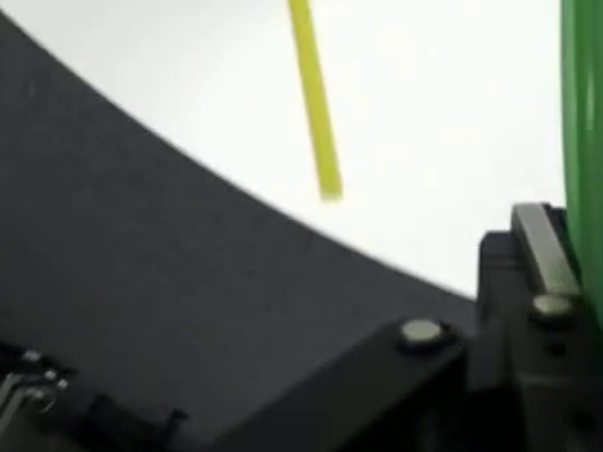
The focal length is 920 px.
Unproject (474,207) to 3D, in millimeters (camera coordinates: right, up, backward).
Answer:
(129, 14, -671)

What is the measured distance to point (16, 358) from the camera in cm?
369.1

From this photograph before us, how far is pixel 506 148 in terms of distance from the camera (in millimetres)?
605

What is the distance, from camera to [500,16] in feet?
1.682

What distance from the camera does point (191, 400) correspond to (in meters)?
3.524

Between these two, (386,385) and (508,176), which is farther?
(508,176)

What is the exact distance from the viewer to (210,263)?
2589 millimetres

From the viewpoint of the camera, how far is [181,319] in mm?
2959

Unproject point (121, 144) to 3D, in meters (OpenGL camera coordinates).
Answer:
(-0.424, 0.199, -2.237)

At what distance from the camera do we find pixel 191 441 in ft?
12.864

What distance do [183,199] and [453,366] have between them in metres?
2.260

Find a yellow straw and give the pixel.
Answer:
(302, 20)

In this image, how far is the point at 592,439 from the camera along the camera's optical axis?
0.093m

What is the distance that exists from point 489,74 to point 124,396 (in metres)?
3.352

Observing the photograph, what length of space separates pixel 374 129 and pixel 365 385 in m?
0.533

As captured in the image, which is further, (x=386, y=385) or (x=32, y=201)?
(x=32, y=201)

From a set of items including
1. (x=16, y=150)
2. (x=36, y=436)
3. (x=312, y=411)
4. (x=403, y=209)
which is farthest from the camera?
(x=36, y=436)

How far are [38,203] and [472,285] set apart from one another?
2.075 meters
